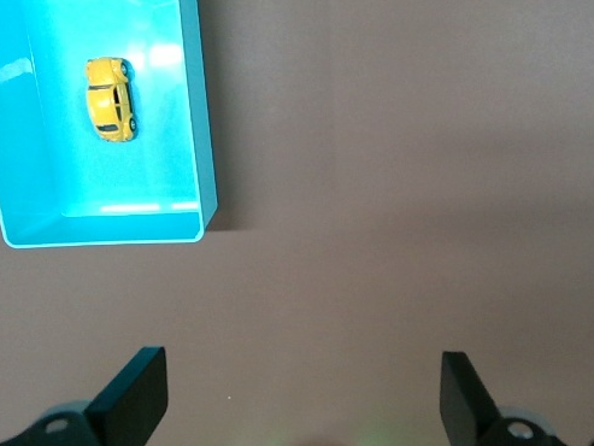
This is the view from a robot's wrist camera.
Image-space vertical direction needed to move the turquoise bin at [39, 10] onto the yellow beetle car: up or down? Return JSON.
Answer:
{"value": "down"}
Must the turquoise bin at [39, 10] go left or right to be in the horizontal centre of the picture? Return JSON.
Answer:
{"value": "right"}
